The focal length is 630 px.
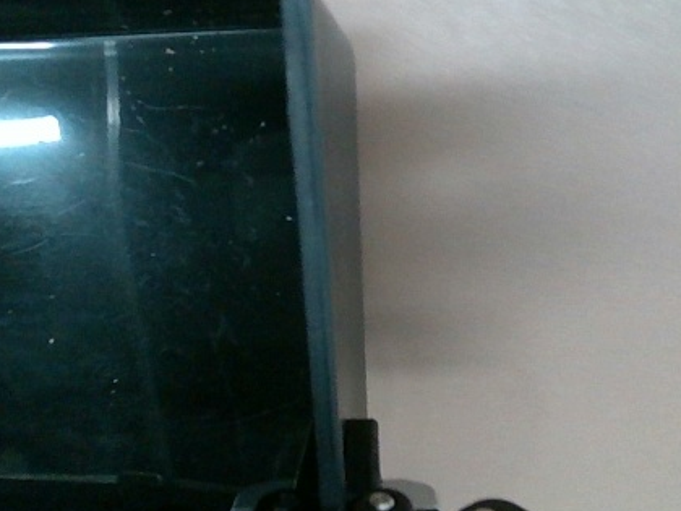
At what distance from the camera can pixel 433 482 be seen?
0.296 metres

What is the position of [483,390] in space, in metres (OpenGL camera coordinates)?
(0.064, -0.059, -0.277)

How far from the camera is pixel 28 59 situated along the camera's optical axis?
0.195 metres

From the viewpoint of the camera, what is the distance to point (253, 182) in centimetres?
19.7

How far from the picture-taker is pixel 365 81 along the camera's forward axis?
24.4 centimetres

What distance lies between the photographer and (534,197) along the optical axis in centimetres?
24.8

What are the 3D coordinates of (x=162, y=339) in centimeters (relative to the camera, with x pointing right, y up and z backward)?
(-5.9, -2.8, -21.7)

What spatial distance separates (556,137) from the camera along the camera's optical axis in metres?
0.239

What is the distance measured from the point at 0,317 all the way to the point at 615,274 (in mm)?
231

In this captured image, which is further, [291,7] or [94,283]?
[94,283]

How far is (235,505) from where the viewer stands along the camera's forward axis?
219 mm

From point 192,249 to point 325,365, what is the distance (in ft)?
0.368

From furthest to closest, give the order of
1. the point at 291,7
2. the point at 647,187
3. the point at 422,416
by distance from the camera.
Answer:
the point at 422,416 > the point at 647,187 > the point at 291,7

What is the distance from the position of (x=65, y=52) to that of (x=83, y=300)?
80 mm

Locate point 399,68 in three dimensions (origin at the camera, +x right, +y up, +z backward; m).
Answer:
(0.023, 0.073, -0.240)

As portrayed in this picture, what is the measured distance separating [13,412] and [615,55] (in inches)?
10.03

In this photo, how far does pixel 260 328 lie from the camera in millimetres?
210

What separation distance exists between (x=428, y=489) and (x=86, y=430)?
0.508 feet

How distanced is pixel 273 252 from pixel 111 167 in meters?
0.057

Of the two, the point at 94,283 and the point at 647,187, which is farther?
the point at 647,187

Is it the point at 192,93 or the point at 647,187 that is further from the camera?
the point at 647,187

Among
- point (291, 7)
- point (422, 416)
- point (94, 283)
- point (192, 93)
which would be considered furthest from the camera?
point (422, 416)

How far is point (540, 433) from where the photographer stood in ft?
0.918
